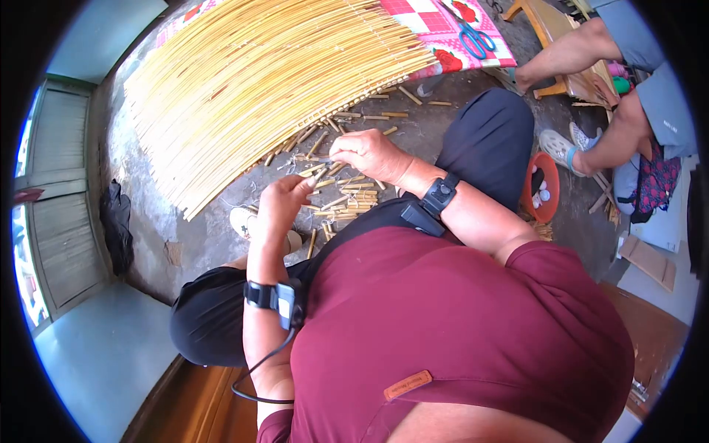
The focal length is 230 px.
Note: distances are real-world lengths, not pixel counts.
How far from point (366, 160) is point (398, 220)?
4.25 inches

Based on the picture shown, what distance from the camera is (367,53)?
303mm

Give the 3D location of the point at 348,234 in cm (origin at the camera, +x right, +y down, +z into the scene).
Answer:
(-1.9, 2.2, 37.6)

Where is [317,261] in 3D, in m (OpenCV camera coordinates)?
(-0.072, 0.069, 0.379)

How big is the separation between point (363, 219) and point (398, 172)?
0.113 m

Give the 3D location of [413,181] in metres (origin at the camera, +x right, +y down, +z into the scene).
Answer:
(0.079, -0.059, 0.325)

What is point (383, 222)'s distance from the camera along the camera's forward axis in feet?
1.208

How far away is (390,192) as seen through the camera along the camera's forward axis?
689 mm

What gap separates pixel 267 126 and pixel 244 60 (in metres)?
0.149

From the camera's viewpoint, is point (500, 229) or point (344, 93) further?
point (344, 93)

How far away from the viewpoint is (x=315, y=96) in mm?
310

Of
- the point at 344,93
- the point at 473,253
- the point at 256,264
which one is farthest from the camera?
the point at 344,93

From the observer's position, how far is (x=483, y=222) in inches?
11.53

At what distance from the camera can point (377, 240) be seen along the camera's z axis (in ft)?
1.082

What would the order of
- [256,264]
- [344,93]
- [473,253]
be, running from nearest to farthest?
[473,253], [256,264], [344,93]

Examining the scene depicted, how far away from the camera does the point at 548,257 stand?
18.2 centimetres

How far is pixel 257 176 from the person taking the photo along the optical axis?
643mm

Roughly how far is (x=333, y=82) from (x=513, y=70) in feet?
2.555

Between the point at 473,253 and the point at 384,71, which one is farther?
the point at 384,71

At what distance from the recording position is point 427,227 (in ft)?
1.087

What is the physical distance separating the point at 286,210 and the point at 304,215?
1.218 feet

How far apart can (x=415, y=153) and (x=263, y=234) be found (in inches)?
21.87

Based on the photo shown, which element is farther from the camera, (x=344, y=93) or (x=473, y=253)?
(x=344, y=93)
